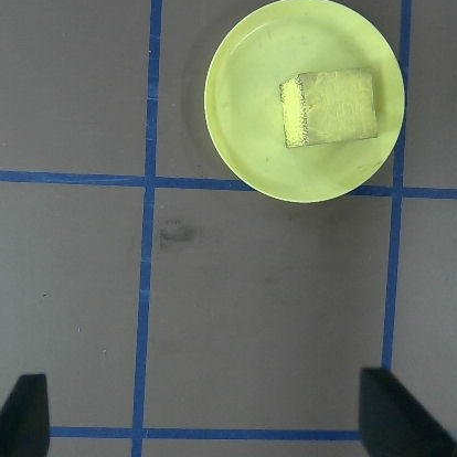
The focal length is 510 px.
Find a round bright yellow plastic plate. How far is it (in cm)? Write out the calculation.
Location: (287, 38)
Edge pixels: (204, 99), (403, 99)
Span in the image = 403 − 204 = 199 px
Physical span ≈ 18.3 cm
Depth = focal length × physical span ÷ span in the image = 510 × 18.3 ÷ 199 = 46.9 cm
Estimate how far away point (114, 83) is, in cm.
47.0
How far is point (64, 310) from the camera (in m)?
0.476
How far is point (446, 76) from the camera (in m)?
0.487
